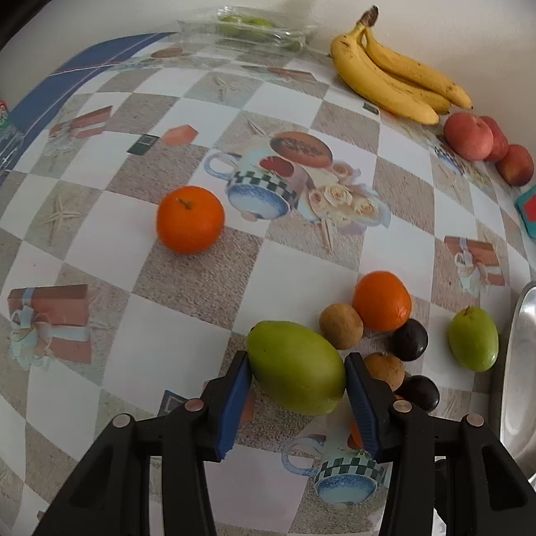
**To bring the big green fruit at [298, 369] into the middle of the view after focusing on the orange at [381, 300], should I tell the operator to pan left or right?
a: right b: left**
b: left

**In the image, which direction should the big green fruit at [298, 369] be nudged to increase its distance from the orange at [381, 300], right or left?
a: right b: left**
b: left

